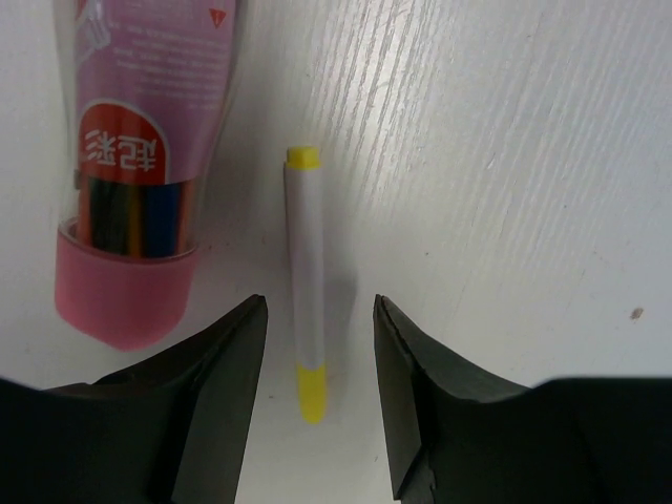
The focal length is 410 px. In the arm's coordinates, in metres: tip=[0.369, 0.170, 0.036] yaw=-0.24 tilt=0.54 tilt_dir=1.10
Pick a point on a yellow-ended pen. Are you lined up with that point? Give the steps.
Yellow-ended pen: pixel (301, 168)
Where the gripper would land: (313, 277)
Error right in the picture ≈ -0.004 m
Error up in the picture ≈ 0.045 m
Picture right, in the arm's axes = (cos(yaw), sin(yaw)) = (cos(-0.24), sin(-0.24)) = (0.971, -0.238)
Picture up, in the arm's axes = (-sin(yaw), cos(yaw)) = (0.238, 0.971)
Move = error right * picture right + error up * picture up = -0.004 * (0.971, -0.238) + 0.045 * (0.238, 0.971) = (0.007, 0.045) m
Goal = tip + move = (0.369, 0.170) + (0.007, 0.045) = (0.376, 0.215) m
Distance to move = sqrt(0.007^2 + 0.045^2) = 0.046 m
Lined up (within 0.02 m)? 0.046 >= 0.02, so no
